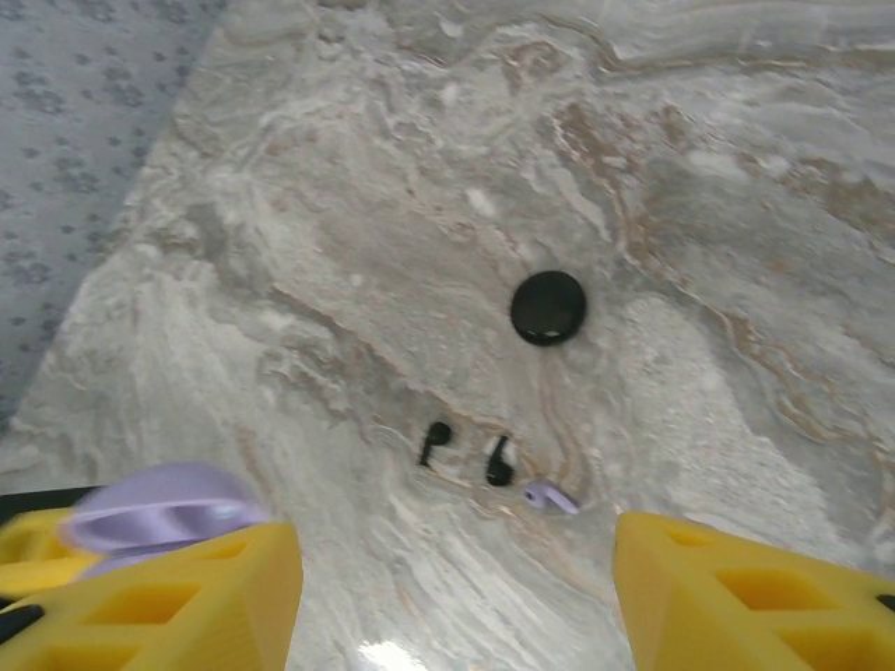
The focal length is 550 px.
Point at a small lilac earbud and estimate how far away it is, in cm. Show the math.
Location: (539, 492)
Edge pixels: (525, 492), (572, 500)
Apparent size = sqrt((572 - 525)**2 + (500 - 492)**2) = 48 px
Actual size ~ 2.7 cm
Distance from the camera = focal length * actual size / apparent size = 550 * 2.7 / 48 = 30.9 cm
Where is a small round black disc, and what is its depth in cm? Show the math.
Location: (548, 308)
Edge pixels: (511, 308), (585, 308)
Apparent size = 585 - 511 = 74 px
Actual size ~ 4.6 cm
Distance from the camera = focal length * actual size / apparent size = 550 * 4.6 / 74 = 34.2 cm
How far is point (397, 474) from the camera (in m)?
0.368
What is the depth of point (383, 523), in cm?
36.2
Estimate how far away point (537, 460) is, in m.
0.331
